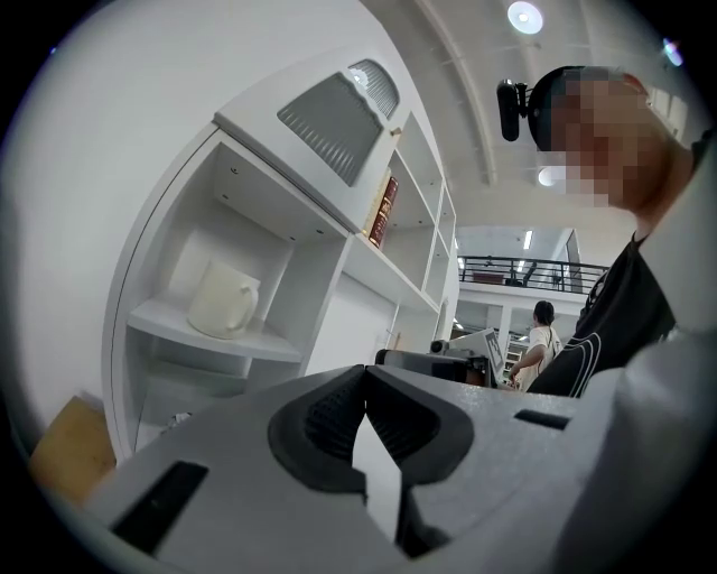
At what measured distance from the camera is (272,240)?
426 mm

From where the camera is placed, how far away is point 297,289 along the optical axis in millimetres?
357

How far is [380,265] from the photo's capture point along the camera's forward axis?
444 millimetres

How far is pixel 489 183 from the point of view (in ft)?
13.401

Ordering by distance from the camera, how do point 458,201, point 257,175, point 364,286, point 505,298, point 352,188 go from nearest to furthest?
point 257,175 < point 352,188 < point 364,286 < point 505,298 < point 458,201

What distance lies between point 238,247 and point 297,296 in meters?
0.209

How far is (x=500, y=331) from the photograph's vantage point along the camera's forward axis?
10.693 feet

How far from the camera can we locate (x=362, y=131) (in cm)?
29.4

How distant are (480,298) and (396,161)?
4476mm

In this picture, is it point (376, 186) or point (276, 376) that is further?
point (376, 186)

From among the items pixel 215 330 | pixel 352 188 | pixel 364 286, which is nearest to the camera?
pixel 215 330

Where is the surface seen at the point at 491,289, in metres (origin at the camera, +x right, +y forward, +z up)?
(3.273, 3.622, -0.097)

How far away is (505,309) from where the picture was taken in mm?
3297

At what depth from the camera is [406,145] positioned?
0.616m

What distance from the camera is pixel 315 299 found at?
307mm

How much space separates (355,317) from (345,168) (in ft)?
1.892

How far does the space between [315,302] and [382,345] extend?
709mm

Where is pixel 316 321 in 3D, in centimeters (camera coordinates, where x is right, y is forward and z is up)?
(-7.6, 28.4, -6.1)

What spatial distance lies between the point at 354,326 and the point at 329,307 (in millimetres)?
171

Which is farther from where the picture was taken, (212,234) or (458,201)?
(458,201)

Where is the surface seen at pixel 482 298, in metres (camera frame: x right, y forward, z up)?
(3.074, 3.729, -0.325)

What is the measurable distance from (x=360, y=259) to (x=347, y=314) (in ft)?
1.022

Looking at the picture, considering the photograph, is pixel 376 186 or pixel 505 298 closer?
pixel 376 186
